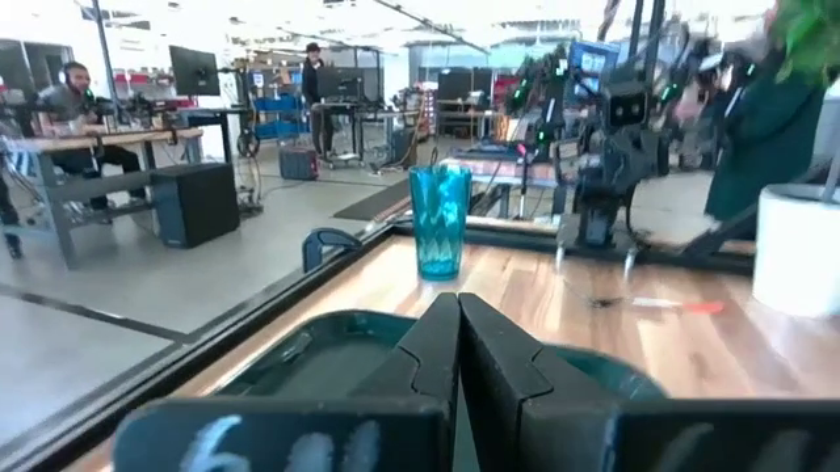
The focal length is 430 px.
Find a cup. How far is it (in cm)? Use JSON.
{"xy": [441, 182], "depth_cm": 56.9}
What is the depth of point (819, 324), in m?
0.502
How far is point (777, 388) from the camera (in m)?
0.388
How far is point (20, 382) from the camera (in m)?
1.667
